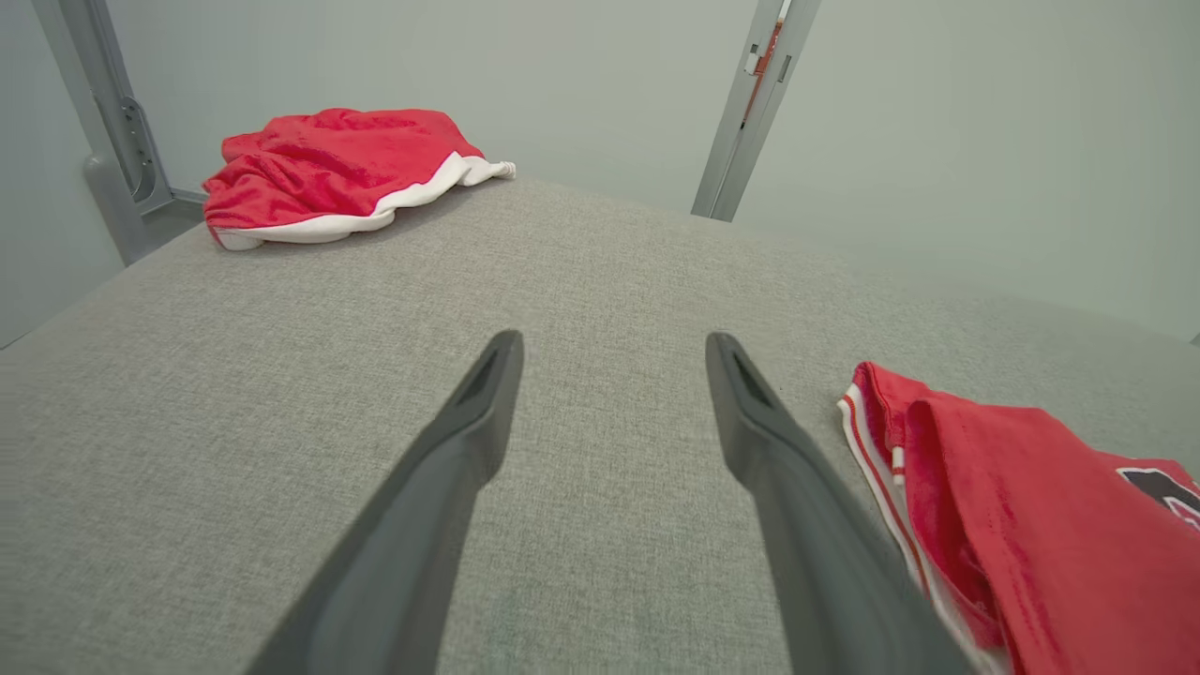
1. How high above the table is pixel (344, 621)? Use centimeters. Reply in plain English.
Its height is 11.6 centimetres.
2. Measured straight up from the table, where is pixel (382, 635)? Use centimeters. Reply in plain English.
It's 11.4 centimetres up.
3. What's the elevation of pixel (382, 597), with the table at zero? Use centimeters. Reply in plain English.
Its height is 11.4 centimetres.
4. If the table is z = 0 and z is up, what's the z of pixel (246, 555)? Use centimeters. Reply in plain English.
Its height is 0.0 centimetres.
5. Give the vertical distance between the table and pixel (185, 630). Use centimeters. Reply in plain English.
It's 0.0 centimetres up.
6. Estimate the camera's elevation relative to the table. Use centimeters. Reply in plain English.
It's 17.9 centimetres up.
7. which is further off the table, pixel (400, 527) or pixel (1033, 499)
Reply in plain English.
It's pixel (400, 527).
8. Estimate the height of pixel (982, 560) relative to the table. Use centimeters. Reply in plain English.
Its height is 2.9 centimetres.
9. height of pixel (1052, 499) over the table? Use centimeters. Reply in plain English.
Its height is 3.8 centimetres.
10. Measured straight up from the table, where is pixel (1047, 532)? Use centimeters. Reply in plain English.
It's 3.4 centimetres up.
